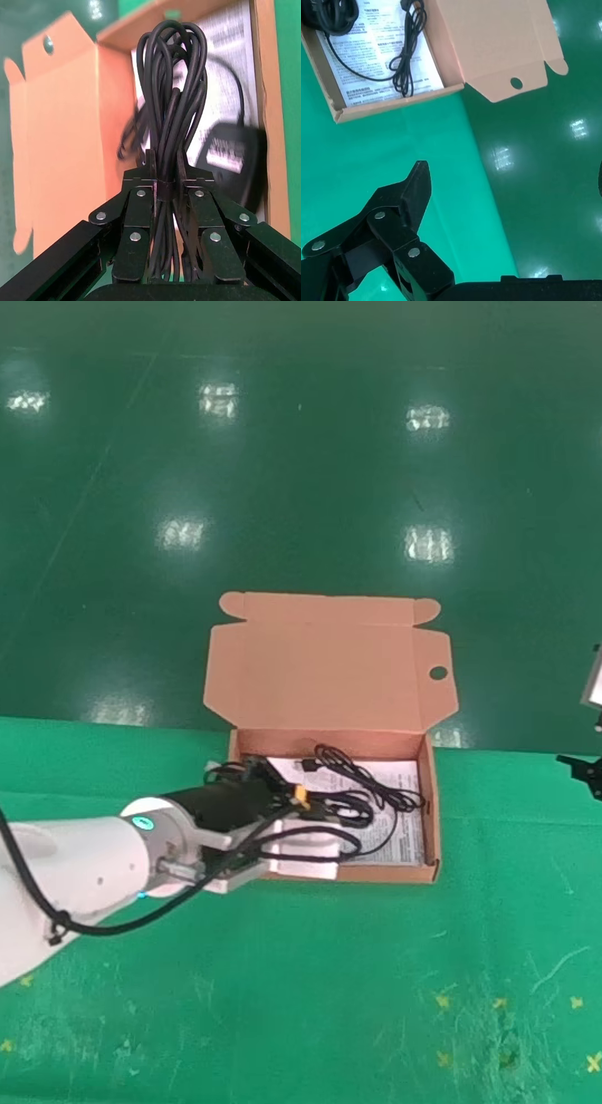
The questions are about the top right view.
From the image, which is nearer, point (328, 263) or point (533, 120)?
point (328, 263)

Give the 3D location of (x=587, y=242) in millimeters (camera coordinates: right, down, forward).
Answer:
(308, 211, 579)

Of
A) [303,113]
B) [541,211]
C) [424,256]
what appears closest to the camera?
[424,256]

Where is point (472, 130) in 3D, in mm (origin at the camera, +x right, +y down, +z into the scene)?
(38, -34, 475)

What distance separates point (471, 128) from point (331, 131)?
0.691ft

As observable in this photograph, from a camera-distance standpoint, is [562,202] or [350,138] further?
[562,202]

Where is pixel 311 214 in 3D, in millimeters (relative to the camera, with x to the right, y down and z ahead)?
(-166, 78, 359)

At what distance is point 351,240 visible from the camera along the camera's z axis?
101mm

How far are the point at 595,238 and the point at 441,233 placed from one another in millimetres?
397

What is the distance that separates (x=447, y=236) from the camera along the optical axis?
0.433 meters

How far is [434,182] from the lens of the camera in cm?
43.4

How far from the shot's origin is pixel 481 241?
0.459 meters

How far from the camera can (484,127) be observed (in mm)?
486

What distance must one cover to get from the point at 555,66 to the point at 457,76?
0.736 feet

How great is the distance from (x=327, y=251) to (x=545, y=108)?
540 millimetres

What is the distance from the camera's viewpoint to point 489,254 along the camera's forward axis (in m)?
0.462

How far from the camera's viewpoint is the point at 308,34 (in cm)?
38.1

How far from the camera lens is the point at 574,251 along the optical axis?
0.558m

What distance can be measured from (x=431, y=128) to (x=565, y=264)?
398 mm

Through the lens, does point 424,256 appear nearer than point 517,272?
Yes

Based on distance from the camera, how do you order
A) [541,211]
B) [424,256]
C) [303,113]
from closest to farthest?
1. [424,256]
2. [303,113]
3. [541,211]

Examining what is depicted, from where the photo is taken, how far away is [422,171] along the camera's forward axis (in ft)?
0.460

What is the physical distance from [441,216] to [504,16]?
0.348 meters
